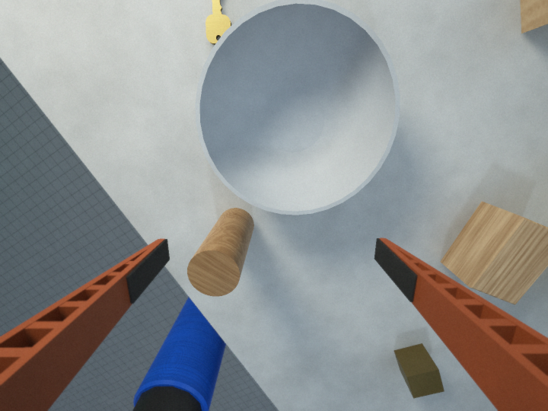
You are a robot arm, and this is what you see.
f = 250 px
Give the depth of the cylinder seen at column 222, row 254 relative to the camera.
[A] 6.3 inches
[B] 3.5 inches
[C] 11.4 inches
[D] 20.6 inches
[A]
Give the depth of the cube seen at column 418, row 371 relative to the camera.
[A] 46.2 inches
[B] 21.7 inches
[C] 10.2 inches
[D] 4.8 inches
[C]
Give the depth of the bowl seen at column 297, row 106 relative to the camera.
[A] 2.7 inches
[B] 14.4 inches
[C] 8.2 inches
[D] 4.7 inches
[C]
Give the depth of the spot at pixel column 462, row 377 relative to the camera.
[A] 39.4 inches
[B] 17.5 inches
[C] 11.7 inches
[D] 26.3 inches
[C]
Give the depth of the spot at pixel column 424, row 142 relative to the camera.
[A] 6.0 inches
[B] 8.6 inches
[B]
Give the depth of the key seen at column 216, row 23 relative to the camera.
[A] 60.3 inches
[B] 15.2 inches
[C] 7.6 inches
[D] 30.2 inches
[C]
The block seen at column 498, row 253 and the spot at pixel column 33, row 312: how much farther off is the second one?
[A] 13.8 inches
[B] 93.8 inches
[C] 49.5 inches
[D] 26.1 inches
[C]
